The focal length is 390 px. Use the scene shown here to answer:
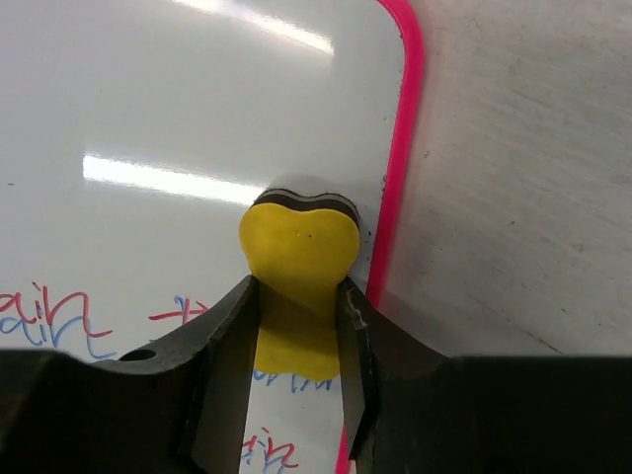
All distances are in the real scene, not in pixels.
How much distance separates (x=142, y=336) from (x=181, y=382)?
0.449 ft

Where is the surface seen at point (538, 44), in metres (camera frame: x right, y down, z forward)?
(0.058, -0.052, 0.100)

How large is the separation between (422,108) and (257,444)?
0.603 feet

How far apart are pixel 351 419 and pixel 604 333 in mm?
78

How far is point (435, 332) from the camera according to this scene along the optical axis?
0.145 metres

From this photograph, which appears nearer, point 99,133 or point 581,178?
point 581,178

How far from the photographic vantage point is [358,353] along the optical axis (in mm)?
80

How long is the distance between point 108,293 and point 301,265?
107 millimetres

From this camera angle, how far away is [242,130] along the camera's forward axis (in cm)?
14.6

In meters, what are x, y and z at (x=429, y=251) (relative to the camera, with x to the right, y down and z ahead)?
(0.040, 0.003, 0.137)

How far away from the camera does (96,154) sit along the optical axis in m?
0.161

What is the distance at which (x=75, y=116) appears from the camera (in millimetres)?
158

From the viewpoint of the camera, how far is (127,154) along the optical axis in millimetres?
159

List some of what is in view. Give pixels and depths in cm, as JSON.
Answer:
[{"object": "yellow foam sponge", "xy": [298, 245], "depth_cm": 12.7}]

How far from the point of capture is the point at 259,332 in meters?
0.146

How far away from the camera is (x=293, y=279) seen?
0.133 metres

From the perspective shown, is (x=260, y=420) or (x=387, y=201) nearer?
(x=387, y=201)

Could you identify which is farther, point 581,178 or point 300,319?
point 300,319
